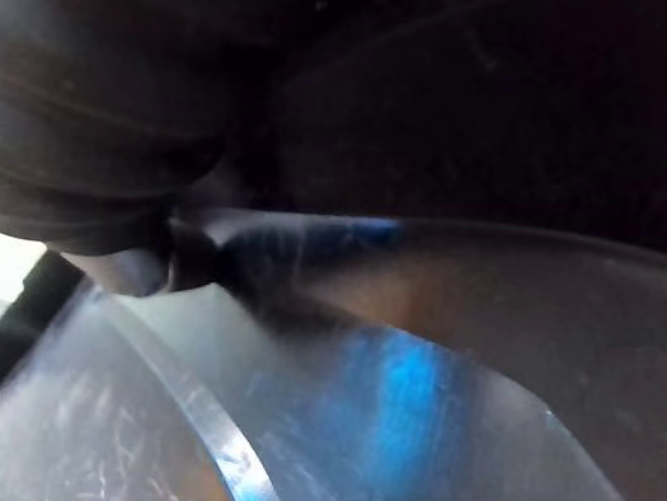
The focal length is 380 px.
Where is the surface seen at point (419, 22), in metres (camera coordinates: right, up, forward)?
(0.017, 0.046, 0.080)

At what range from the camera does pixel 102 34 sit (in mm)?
60

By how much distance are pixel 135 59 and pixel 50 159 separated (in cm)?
2.5

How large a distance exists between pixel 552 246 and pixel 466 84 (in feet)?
0.15

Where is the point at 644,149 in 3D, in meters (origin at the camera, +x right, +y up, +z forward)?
(0.065, 0.021, 0.082)

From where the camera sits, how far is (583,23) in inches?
2.81

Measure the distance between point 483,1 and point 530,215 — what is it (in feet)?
0.17

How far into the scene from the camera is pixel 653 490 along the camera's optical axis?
0.08 meters

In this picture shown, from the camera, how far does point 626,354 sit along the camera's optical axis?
8.6 cm

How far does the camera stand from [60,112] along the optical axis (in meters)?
0.06

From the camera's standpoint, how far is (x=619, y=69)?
0.245 feet

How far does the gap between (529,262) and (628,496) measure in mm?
54

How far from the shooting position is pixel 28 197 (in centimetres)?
7.6

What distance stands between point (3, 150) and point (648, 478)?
13.8 cm

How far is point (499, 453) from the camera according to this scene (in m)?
0.09

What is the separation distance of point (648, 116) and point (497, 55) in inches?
1.28

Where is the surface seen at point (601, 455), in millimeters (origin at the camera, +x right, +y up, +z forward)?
(58, -45, 83)

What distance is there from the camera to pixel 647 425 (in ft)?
0.26
